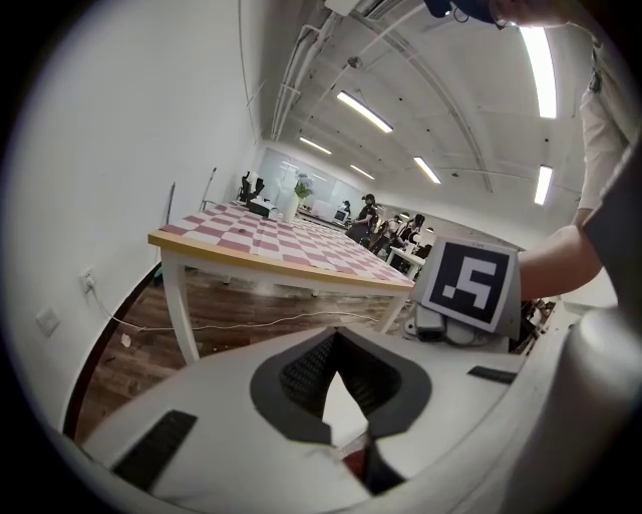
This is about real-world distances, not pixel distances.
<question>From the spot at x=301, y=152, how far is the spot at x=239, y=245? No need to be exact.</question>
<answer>508 cm</answer>
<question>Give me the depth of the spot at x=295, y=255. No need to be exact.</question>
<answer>46 cm</answer>
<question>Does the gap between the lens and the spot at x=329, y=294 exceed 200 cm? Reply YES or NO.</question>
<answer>NO</answer>
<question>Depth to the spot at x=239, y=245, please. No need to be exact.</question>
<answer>37 cm</answer>
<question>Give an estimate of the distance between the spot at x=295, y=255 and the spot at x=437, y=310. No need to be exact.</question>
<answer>41 cm</answer>
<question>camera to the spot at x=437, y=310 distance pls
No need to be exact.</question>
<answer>11 cm</answer>
